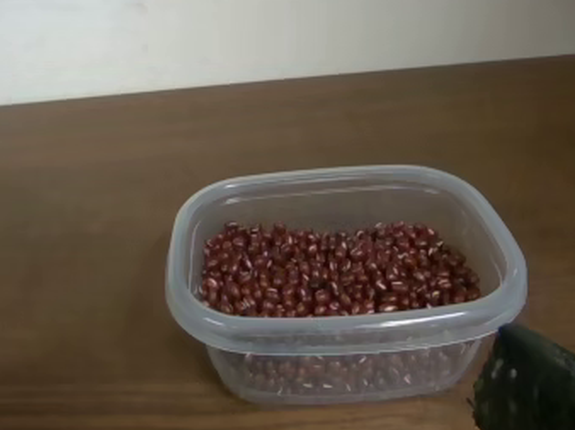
Check whether the width of the bowl at (371, 357) is under 20 cm. yes
What depth does the camera see the bowl at (371, 357) at? Measure in centimeters. around 23.6 cm
